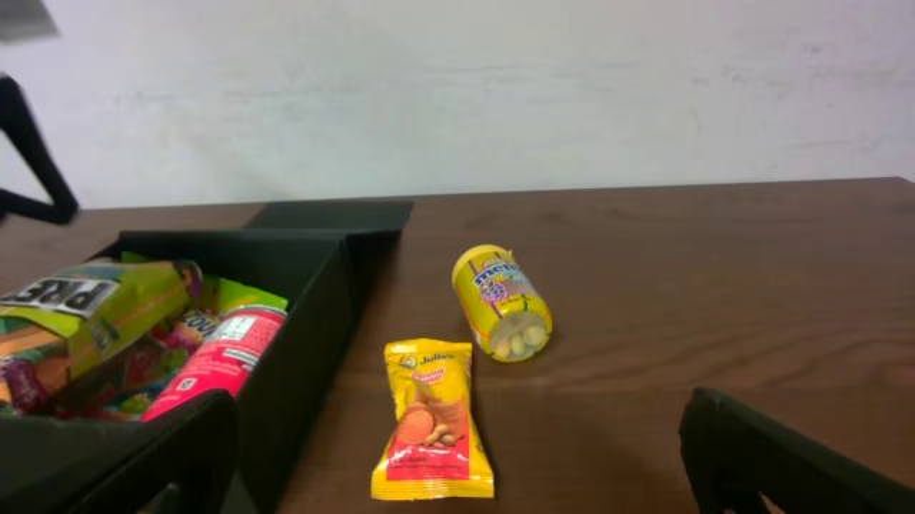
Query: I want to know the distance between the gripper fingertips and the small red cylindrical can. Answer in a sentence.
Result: The straight-line distance between the gripper tips and the small red cylindrical can is 208 mm.
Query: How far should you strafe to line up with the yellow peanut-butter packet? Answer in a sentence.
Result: Relative to the jaws, the side-to-side position of the yellow peanut-butter packet is 11 mm left.
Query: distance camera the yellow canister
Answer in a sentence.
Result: The camera is separated from the yellow canister by 312 mm.
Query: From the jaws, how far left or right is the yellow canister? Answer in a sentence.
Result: Taken left-right from the claw, the yellow canister is located 35 mm right.
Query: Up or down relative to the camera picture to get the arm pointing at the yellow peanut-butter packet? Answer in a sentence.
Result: In the wrist camera frame, the gripper points at the yellow peanut-butter packet by going down.
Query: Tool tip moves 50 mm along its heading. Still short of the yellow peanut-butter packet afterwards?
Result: Yes.
